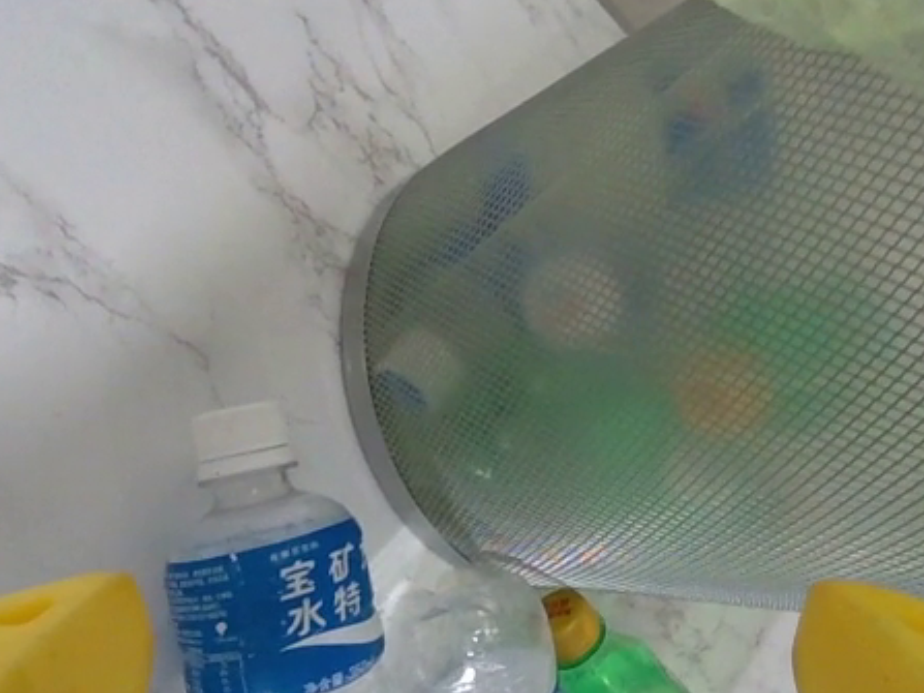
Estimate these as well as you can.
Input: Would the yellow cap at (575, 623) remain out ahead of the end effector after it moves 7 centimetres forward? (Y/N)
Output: Y
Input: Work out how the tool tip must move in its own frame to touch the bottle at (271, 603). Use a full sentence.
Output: In the gripper's frame, the offset from the fingertips to the bottle at (271, 603) is 6.0 centimetres left, 10.6 centimetres down and 10.4 centimetres forward.
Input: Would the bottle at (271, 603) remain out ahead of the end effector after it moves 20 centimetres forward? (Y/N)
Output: N
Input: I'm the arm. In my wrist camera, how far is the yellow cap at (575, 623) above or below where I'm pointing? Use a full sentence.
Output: In the eye-in-hand camera, the up/down gap between the gripper's aim and the yellow cap at (575, 623) is 19.5 centimetres down.
